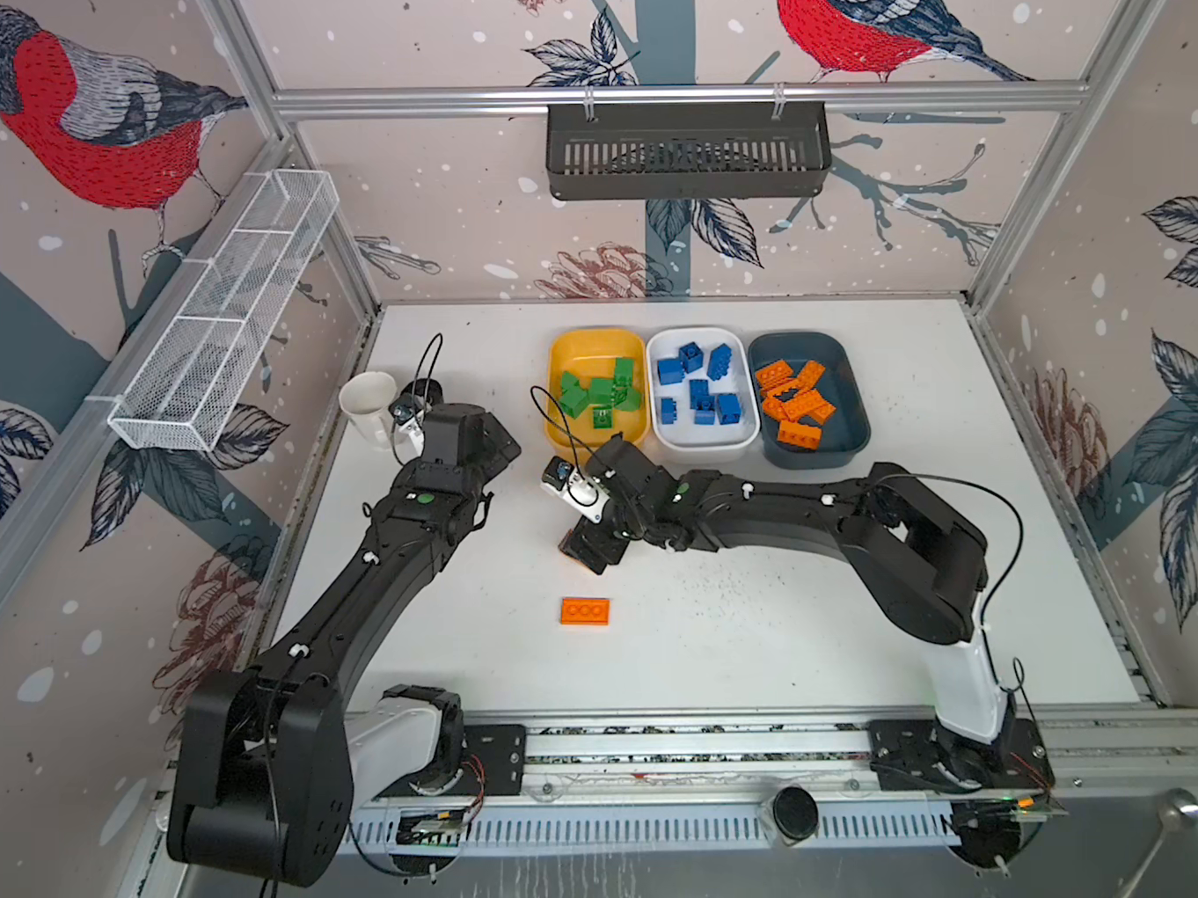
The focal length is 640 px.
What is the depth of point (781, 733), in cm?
77.4
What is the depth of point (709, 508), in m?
0.651
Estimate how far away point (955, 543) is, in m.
0.530
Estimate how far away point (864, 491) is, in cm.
54.6
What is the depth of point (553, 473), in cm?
79.1
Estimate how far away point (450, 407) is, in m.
0.696
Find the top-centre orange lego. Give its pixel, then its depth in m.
(804, 435), 1.017 m
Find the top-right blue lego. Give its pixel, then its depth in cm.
(729, 407), 105.2 cm
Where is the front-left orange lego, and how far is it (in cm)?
(575, 609), 85.4 cm
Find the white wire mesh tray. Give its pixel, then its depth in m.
(274, 222), 0.915 m
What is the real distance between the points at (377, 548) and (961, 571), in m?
0.488
